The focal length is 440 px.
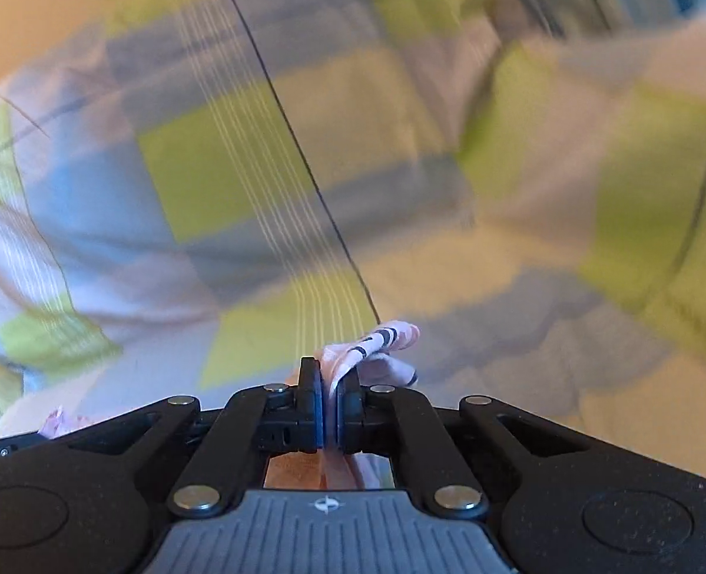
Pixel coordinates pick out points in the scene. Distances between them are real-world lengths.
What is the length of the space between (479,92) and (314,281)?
0.934 ft

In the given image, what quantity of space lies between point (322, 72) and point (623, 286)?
0.380 meters

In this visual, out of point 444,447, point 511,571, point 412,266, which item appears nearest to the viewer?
point 511,571

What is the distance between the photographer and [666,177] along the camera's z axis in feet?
0.676

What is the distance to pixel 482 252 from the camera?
0.384m

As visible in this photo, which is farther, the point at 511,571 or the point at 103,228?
the point at 103,228

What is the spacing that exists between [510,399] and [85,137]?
506 millimetres

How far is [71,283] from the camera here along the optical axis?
1.526 feet

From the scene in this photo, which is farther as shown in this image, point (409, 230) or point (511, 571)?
point (409, 230)

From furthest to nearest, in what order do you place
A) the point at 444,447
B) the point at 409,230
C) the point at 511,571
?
the point at 409,230 > the point at 444,447 > the point at 511,571

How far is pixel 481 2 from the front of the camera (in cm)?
43.1

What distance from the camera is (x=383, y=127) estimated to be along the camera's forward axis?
1.578ft

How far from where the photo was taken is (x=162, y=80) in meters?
0.432

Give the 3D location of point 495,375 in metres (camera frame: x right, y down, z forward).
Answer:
(0.085, 0.053, 0.250)

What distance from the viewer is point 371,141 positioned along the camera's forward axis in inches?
19.10

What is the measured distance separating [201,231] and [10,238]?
265mm

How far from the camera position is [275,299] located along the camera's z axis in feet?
1.551

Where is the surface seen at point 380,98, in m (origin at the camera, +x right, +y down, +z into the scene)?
(0.033, -0.214, 0.470)

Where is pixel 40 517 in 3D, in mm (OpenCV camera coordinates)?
(-40, 31, 40)

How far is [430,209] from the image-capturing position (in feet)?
1.677

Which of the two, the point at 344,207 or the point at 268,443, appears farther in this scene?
the point at 344,207

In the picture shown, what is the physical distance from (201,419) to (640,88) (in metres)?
0.292

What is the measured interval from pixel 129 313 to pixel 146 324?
2.6cm
